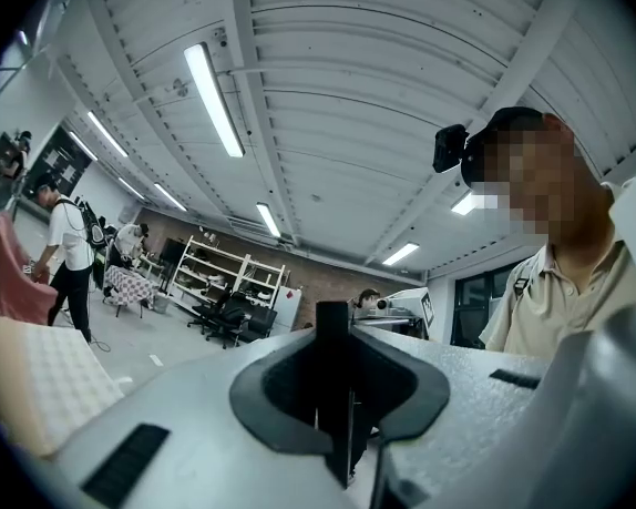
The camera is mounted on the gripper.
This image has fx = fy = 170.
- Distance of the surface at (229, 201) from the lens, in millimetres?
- 3693 millimetres
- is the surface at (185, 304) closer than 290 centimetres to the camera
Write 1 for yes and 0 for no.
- 0
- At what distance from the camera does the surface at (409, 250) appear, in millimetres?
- 2588 millimetres
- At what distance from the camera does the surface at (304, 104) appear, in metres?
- 1.248 metres
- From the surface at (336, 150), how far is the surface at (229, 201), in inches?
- 121.4 inches
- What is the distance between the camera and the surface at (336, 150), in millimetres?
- 1674 millimetres
